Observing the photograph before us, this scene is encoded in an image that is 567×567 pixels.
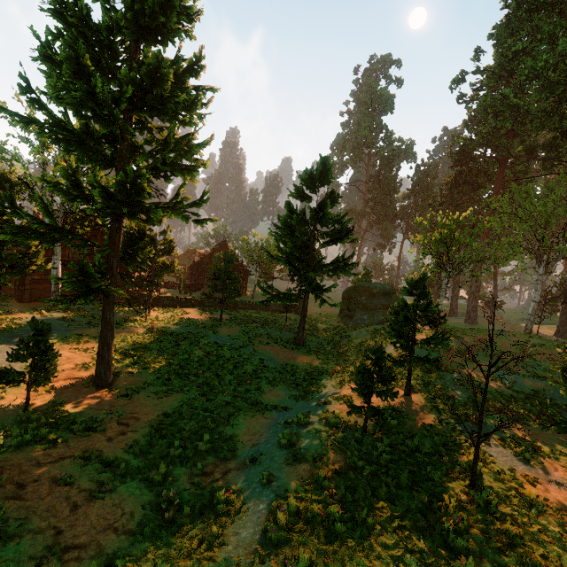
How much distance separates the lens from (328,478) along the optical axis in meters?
8.37

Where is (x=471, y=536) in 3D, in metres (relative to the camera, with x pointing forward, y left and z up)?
(6.70, -4.45, -5.98)

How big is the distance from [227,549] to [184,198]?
41.4 feet

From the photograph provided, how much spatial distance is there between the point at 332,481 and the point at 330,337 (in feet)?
53.9

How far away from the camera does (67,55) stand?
29.5 feet

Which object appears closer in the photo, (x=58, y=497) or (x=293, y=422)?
(x=58, y=497)

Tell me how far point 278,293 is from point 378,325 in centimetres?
1158

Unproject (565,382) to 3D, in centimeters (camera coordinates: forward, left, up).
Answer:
(888, -884, -310)

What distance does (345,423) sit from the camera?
11.2 metres

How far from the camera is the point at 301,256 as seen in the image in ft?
71.9

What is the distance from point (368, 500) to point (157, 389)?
11.0 m

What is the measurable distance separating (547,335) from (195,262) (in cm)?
4611

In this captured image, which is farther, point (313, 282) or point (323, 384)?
point (313, 282)

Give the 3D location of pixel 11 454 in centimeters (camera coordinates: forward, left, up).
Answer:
(871, 834, -527)

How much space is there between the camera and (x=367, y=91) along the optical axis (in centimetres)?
6162

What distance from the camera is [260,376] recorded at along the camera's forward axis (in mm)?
16984

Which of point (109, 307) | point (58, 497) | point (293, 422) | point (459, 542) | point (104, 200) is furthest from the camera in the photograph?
point (109, 307)

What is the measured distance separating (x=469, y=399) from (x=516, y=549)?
880cm

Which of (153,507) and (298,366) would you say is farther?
(298,366)

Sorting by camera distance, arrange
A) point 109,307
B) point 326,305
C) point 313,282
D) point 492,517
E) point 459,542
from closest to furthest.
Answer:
point 459,542, point 492,517, point 109,307, point 313,282, point 326,305

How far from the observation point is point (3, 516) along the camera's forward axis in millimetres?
6836

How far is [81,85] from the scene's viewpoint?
889 centimetres

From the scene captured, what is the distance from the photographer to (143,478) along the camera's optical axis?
8.72m
